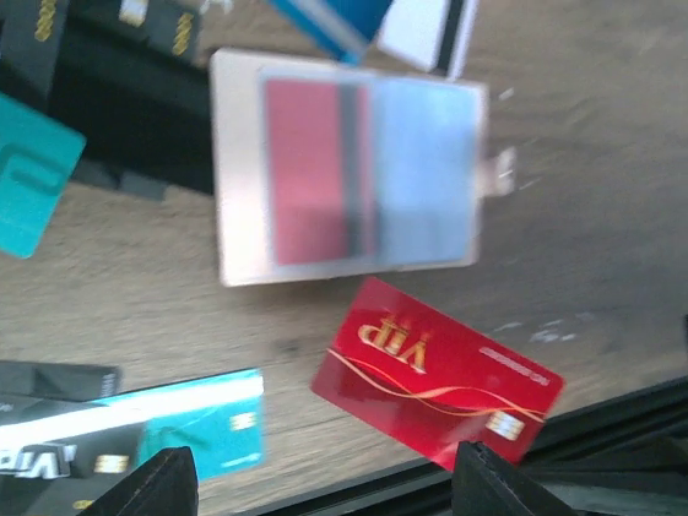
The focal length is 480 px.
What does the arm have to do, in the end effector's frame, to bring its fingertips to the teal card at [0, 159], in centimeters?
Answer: 12.4 cm left; 4.3 cm up; 11.5 cm forward
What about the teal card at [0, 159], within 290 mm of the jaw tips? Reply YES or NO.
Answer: YES
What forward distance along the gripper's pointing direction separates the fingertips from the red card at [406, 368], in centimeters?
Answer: 8.6 cm
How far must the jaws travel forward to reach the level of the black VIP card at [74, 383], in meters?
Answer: 0.103 m
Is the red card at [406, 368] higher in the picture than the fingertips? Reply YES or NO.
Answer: YES
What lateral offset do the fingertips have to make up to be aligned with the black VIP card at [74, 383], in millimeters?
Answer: 110 mm left
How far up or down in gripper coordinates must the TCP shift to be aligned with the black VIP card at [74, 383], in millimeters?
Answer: 50 mm down
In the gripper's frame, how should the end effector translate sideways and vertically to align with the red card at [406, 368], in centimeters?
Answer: 3.2 cm right; 3.1 cm down
